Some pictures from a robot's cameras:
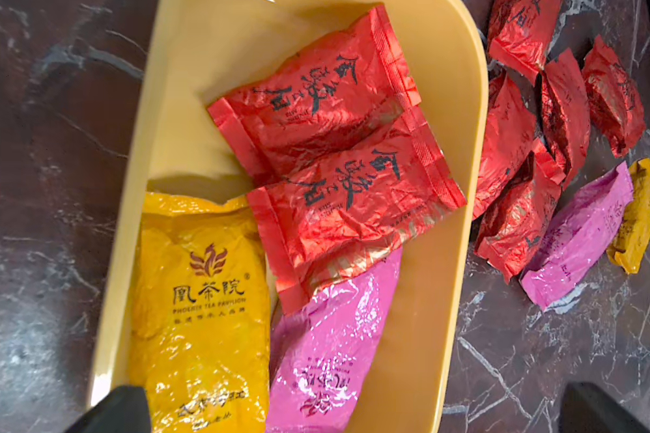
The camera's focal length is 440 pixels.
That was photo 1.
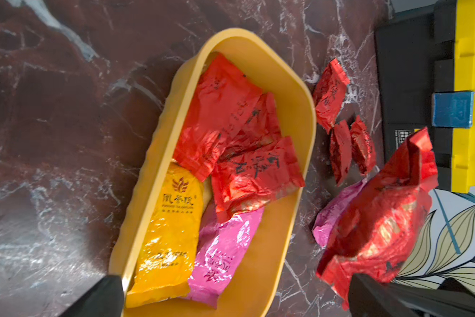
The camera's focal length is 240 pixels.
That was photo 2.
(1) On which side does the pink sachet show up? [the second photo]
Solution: right
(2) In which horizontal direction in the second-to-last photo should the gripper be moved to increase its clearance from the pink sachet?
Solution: left
